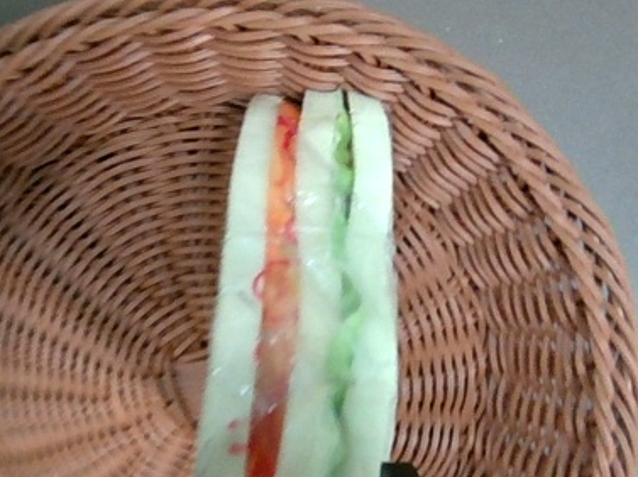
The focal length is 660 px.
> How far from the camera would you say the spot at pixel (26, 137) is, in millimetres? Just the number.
231
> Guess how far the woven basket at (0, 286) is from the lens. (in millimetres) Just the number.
251
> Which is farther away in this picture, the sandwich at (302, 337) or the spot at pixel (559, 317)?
spot at pixel (559, 317)
